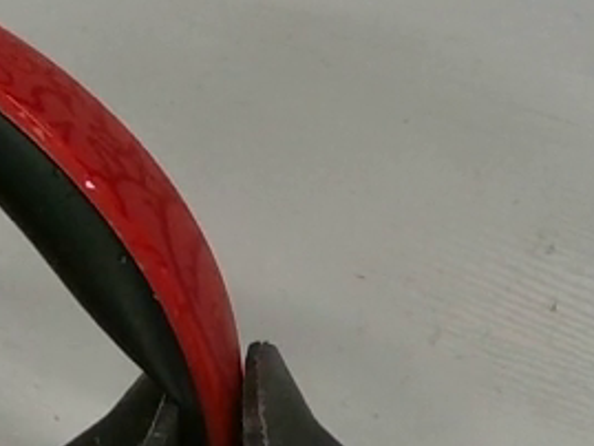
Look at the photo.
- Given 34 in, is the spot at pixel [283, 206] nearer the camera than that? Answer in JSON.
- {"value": true}
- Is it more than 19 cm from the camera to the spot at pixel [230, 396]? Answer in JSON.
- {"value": false}
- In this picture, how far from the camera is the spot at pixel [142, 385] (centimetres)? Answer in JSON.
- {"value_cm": 12.0}
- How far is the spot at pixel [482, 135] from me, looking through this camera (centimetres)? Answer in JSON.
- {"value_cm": 35.9}
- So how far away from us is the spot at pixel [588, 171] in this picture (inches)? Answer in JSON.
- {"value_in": 13.5}
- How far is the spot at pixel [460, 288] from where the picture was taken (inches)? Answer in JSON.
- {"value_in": 13.7}
